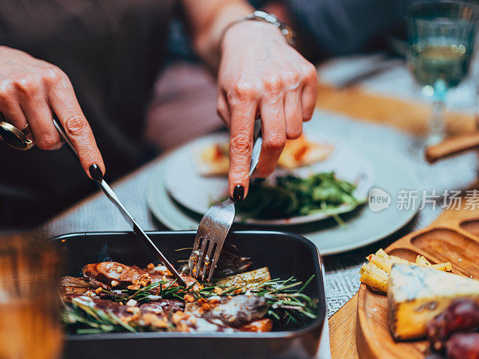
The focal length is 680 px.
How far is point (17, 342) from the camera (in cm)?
37.6
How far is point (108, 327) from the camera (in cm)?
44.9
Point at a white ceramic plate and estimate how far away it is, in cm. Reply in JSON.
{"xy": [321, 229], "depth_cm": 61.2}
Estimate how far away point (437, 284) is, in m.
0.452
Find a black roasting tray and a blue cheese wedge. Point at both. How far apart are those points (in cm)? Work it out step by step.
Black roasting tray: at (189, 344), depth: about 43.0 cm
Blue cheese wedge: at (437, 296), depth: about 44.3 cm
Gap in the image plane: about 16.3 cm
Depth gap = 44.3 - 43.0 = 1.3 cm
Total distance = sqrt(gap in the image plane^2 + depth gap^2) = sqrt(16.3^2 + 1.3^2) = 16.4 cm
